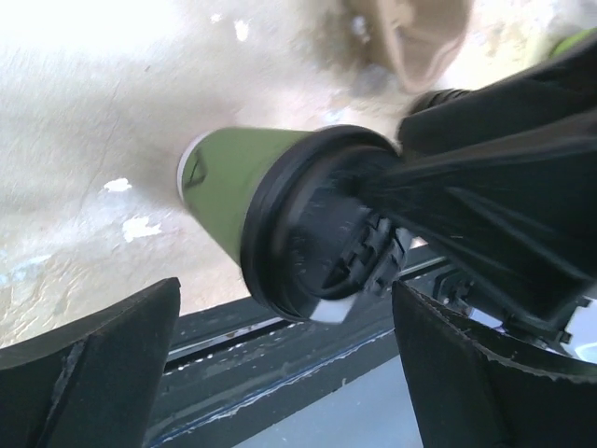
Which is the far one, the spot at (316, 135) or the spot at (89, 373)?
The spot at (316, 135).
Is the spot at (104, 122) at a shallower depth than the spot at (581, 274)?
No.
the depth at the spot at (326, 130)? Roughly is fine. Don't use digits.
Fifteen centimetres.
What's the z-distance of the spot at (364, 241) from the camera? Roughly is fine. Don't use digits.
Sixteen centimetres.
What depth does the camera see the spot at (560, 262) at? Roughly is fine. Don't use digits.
Eleven centimetres.
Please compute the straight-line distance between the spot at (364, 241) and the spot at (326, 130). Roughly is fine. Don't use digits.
Five centimetres.
